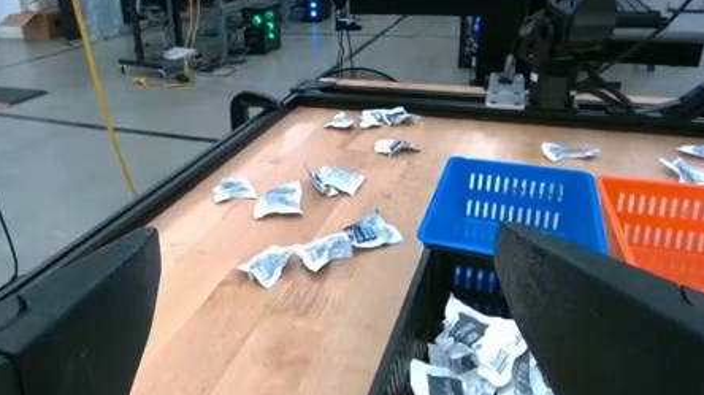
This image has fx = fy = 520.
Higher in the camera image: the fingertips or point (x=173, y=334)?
the fingertips
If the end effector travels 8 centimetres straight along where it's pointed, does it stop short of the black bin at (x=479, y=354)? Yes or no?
yes
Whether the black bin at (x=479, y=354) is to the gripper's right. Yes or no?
yes
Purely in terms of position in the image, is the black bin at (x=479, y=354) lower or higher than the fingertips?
lower
